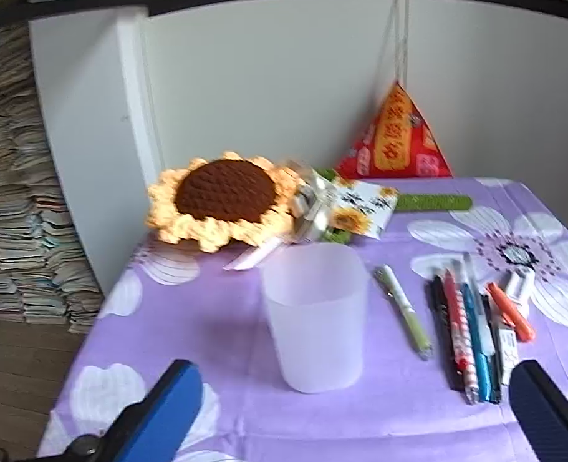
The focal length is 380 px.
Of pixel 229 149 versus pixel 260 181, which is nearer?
pixel 260 181

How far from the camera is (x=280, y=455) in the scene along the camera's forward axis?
0.774 feet

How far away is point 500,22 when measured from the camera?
0.60 metres

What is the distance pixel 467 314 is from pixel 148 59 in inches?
29.08

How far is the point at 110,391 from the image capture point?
296 mm

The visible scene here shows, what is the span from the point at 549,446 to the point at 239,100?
765mm

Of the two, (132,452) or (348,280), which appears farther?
(348,280)

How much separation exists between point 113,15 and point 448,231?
70.1 centimetres

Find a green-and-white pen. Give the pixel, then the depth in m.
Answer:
[404, 309], 0.338 m

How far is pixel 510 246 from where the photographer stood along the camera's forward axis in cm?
40.9

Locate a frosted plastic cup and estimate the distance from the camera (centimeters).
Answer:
(314, 317), 23.4 centimeters

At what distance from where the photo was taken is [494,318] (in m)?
0.31

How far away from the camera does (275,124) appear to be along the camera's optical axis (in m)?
0.77

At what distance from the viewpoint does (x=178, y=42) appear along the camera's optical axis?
0.69 m

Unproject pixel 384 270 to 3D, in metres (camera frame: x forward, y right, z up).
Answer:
(0.390, 0.105, -0.041)

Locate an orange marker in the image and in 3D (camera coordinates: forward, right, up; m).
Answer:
(512, 312), at (0.296, 0.204, -0.073)

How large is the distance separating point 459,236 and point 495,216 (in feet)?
0.28

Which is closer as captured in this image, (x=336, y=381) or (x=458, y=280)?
(x=336, y=381)

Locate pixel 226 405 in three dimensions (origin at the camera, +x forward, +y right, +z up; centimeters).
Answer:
(27.8, -5.0, -13.5)

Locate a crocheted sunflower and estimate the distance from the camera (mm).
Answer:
(225, 204), 442 mm

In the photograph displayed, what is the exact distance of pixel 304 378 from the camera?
0.27 metres
